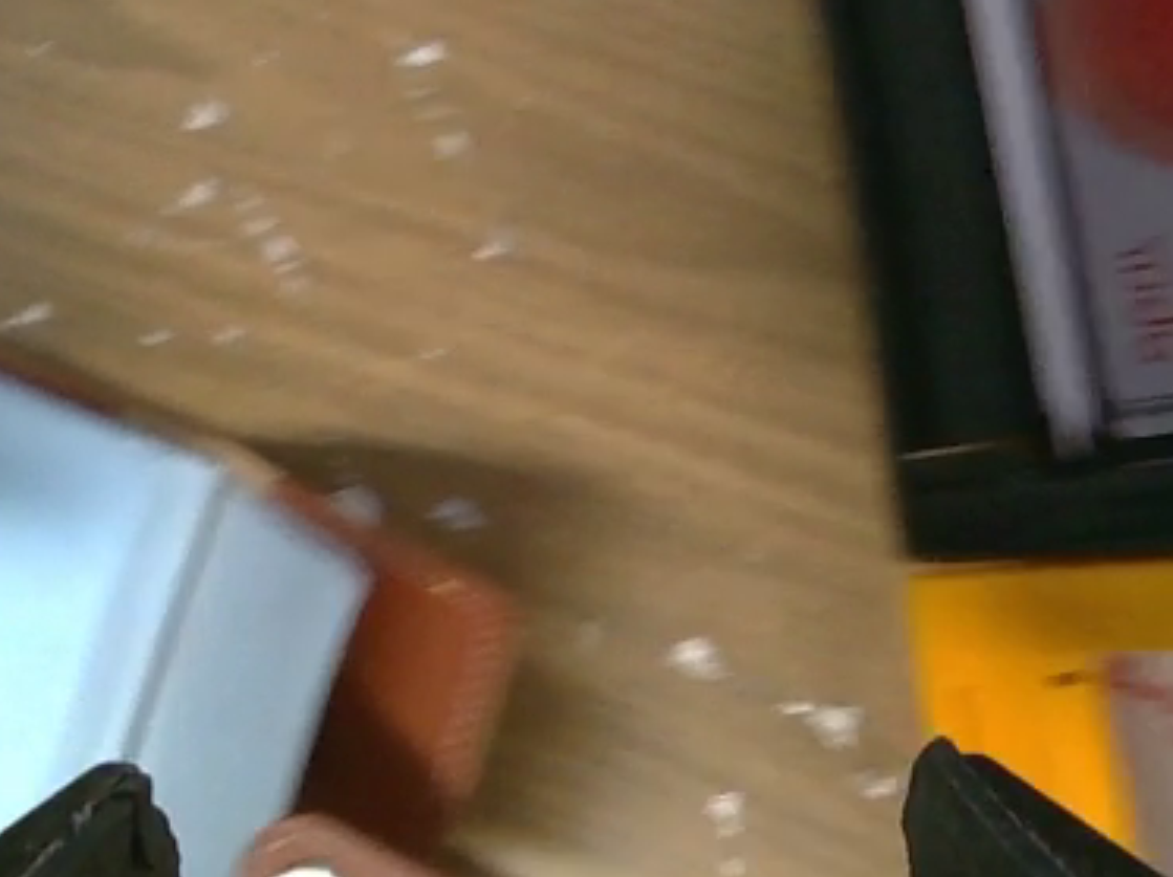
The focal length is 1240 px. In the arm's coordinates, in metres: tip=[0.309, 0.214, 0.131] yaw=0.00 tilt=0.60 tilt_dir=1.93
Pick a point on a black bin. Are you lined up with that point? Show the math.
Black bin: pixel (910, 117)
Going straight down, the gripper lands at: (706, 659)
Error right in the picture ≈ 0.035 m
Error up in the picture ≈ 0.079 m
Picture right, in the arm's axes = (cos(yaw), sin(yaw)) = (cos(0.00), sin(0.00)) = (1.000, 0.000)
Picture up, in the arm's axes = (-sin(yaw), cos(yaw)) = (0.000, 1.000)
Move = error right × picture right + error up × picture up = 0.035 × (1.000, 0.000) + 0.079 × (0.000, 1.000) = (0.035, 0.079) m
Goal = tip + move = (0.309, 0.214) + (0.035, 0.079) = (0.344, 0.293) m
Length of the move = √(0.035² + 0.079²) = 0.086 m
Lined up (within 0.02 m)? 0.086 ≥ 0.02, so no
